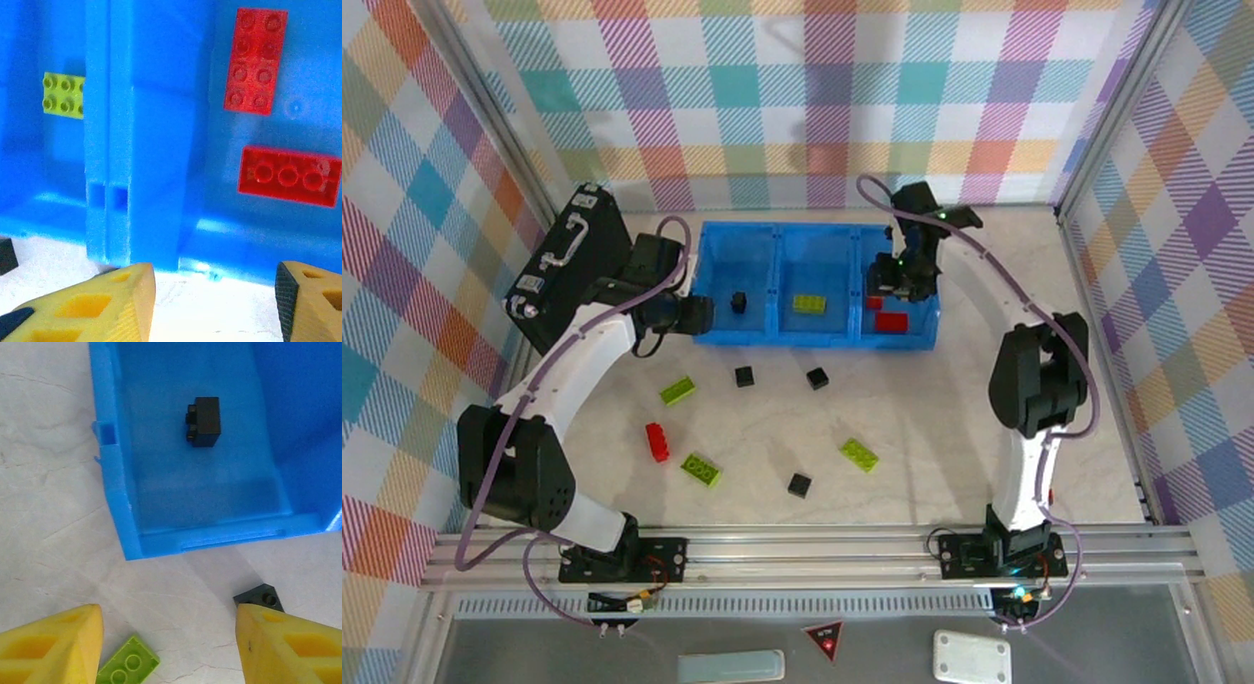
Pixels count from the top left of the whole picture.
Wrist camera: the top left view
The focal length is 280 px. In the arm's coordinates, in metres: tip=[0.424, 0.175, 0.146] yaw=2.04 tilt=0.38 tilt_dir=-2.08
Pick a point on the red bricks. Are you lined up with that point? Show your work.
Red bricks: pixel (289, 176)
Spot straight below the gripper: (251, 194)
Offset right in the picture ≈ 0.027 m
Offset up in the picture ≈ 0.018 m
Picture right, in the arm's axes = (cos(yaw), sin(yaw)) = (cos(2.04), sin(2.04)) = (-0.452, 0.892)
Picture up, in the arm's axes = (-sin(yaw), cos(yaw)) = (-0.892, -0.452)
Move = offset right × picture right + offset up × picture up = 0.027 × (-0.452, 0.892) + 0.018 × (-0.892, -0.452) = (-0.028, 0.016) m
Goal = tip + move = (0.424, 0.175) + (-0.028, 0.016) = (0.396, 0.191) m
Distance to move = √((-0.028)² + 0.016²) = 0.032 m
Lined up (within 0.02 m)? 0.032 ≥ 0.02, so no
